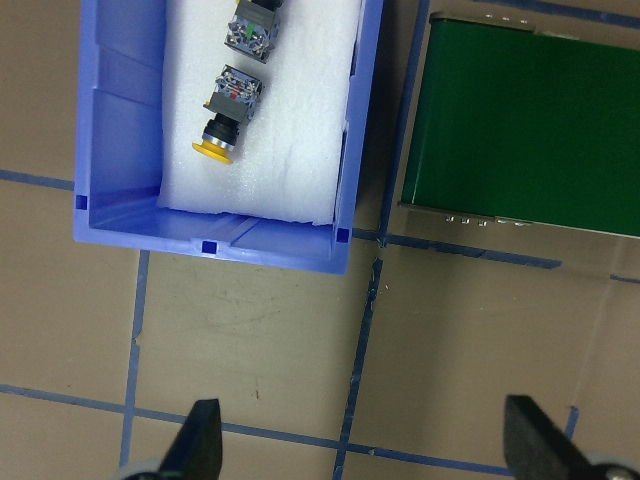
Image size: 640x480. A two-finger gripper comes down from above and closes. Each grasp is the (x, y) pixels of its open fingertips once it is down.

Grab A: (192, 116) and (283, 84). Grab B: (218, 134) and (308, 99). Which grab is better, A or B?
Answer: A

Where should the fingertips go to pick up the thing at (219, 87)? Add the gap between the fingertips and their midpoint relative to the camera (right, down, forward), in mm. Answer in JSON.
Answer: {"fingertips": [[199, 102], [260, 131]], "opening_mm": 60, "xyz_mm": [-83, -112, 415]}

